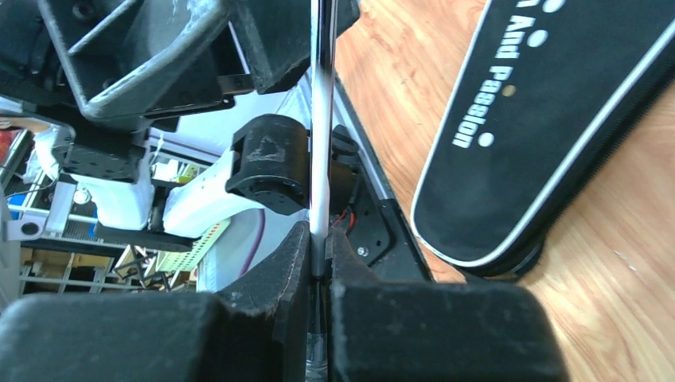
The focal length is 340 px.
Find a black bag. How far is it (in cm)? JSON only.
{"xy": [566, 75], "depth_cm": 21.7}
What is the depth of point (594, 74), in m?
0.204
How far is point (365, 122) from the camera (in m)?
0.426
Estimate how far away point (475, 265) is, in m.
0.230
